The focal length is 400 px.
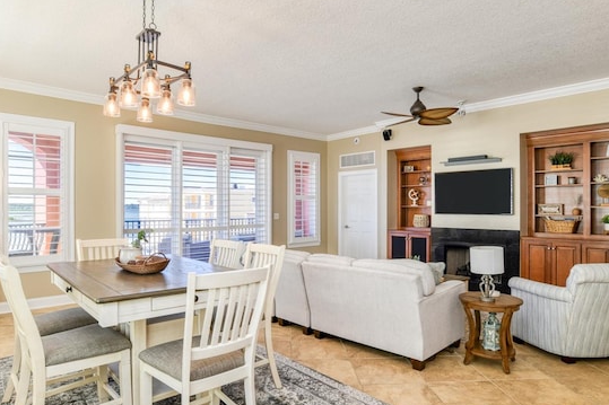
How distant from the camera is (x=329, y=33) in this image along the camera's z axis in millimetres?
3396

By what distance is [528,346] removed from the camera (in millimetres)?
3613

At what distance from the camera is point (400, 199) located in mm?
7401

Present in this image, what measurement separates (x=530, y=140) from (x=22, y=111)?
6.58 m

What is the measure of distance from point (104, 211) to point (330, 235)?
14.1 feet

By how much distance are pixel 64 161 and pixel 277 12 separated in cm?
353

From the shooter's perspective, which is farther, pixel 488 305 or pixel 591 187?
pixel 591 187

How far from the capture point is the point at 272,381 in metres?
2.89

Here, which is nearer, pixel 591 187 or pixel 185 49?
pixel 185 49

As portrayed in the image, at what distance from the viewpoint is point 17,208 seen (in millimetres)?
4649

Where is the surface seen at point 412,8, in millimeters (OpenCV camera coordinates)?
(808, -1446, 2977)

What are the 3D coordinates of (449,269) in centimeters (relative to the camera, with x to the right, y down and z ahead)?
(226, 105, 618)

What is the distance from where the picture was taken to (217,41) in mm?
3552

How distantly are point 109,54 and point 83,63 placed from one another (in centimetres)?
44

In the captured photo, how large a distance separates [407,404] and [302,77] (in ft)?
11.4

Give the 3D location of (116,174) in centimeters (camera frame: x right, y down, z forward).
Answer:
(-254, -38, 535)

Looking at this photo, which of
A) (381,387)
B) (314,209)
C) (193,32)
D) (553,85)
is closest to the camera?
(381,387)

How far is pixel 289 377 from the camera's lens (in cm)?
296

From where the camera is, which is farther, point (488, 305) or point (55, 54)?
point (55, 54)

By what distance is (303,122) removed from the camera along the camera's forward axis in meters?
6.90

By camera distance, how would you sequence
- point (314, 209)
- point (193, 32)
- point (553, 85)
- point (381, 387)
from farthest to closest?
1. point (314, 209)
2. point (553, 85)
3. point (193, 32)
4. point (381, 387)

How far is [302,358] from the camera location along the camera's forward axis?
3350mm

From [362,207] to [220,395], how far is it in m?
5.56
